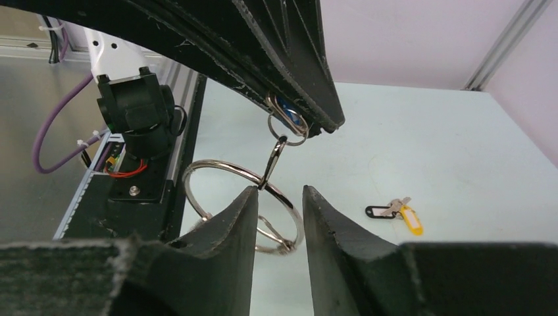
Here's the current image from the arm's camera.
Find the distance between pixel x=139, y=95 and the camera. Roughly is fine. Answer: 0.35 m
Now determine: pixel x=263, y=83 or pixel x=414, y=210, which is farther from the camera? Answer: Pixel x=414, y=210
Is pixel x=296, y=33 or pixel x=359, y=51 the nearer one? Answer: Pixel x=296, y=33
